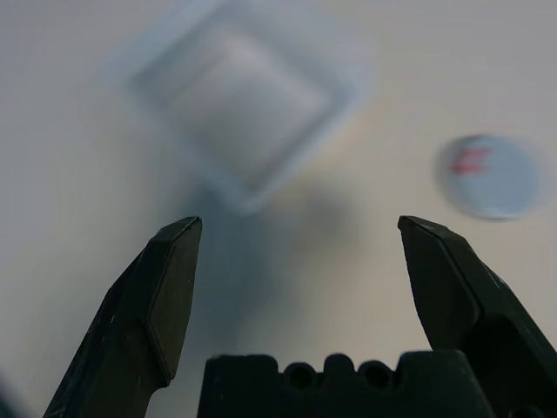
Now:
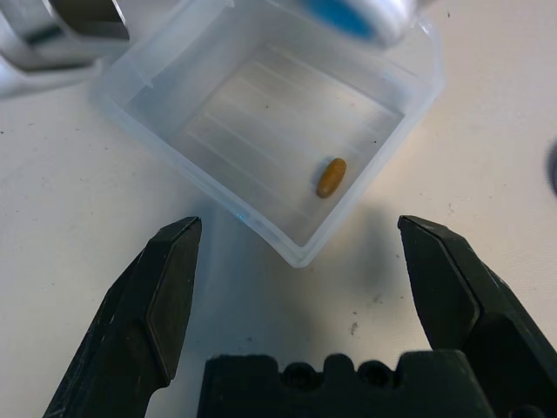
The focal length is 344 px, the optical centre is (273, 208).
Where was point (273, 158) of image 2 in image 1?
[237, 123]
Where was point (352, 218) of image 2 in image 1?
[293, 176]
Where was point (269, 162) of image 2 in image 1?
[233, 126]
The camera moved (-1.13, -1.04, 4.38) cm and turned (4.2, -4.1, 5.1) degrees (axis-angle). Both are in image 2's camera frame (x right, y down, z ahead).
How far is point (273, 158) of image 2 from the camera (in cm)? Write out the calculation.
In image 1: (237, 123)
Lens distortion: small
Corrected for the turn = (237, 123) rotated by (-4.2, 4.1, -5.1) degrees = (256, 152)
Parallax in x = 256 - 273 = -17 px
Pixels from centre = 256 - 273 = -17 px
Depth = (focal length * move right - pixels from centre * move ahead) / parallax = (344 * (-1.13) - (-17) * 4.38) / (-17) = (-388.72 - (-74.46)) / (-17) = -314.26 / (-17) = 18.5 cm
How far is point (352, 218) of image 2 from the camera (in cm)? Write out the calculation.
In image 1: (293, 176)
Lens distortion: small
Corrected for the turn = (293, 176) rotated by (-4.2, 4.1, -5.1) degrees = (316, 198)
Parallax in x = 316 - 352 = -36 px
Pixels from centre = 316 - 273 = 43 px
Depth = (focal length * move right - pixels from centre * move ahead) / parallax = (344 * (-1.13) - 43 * 4.38) / (-36) = (-388.72 - 188.34) / (-36) = -577.06 / (-36) = 16.0 cm
